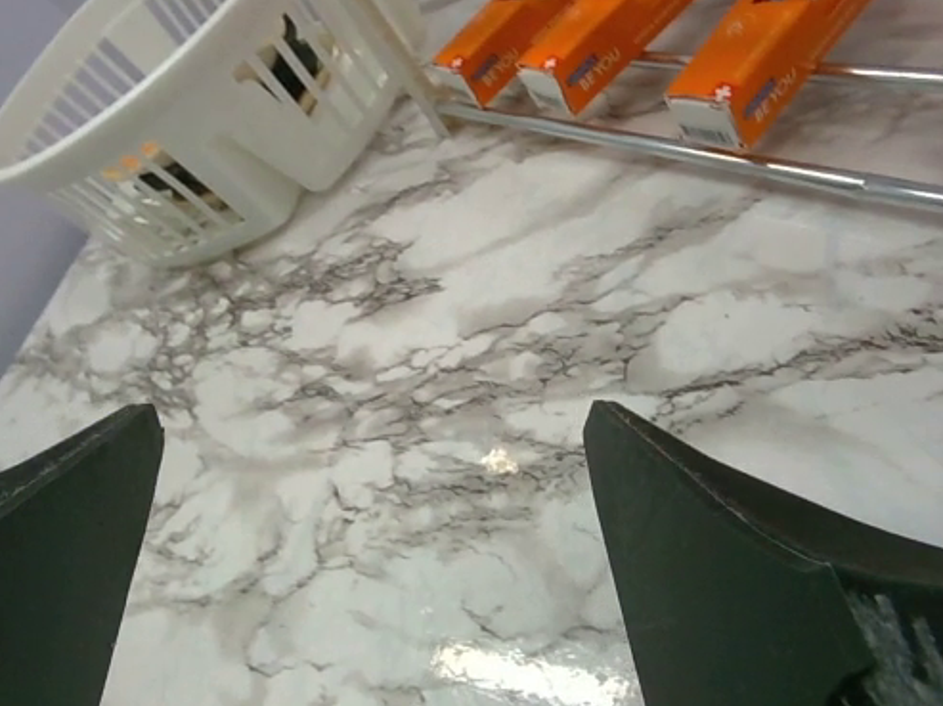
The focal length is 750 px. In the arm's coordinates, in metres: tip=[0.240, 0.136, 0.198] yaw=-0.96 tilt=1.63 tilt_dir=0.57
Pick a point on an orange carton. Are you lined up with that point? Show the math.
Orange carton: pixel (779, 31)
Spot straight below the gripper: (679, 686)
Gap right in the picture: about 0.130 m
Gap up in the picture: about 0.225 m
Picture right, in the arm's axes = (cos(yaw), sin(yaw)) = (cos(-0.96), sin(-0.96)) = (0.574, -0.819)
Picture up, in the arm's axes = (-sin(yaw), cos(yaw)) = (0.819, 0.574)
Move = gap right * picture right + gap up * picture up = 0.130 * (0.574, -0.819) + 0.225 * (0.819, 0.574) = (0.259, 0.023) m
Target = tip + move = (0.240, 0.136) + (0.259, 0.023) = (0.499, 0.159) m
Distance to move = sqrt(0.259^2 + 0.023^2) = 0.260 m
Lined up (within 0.02 m)? 0.260 >= 0.02, so no
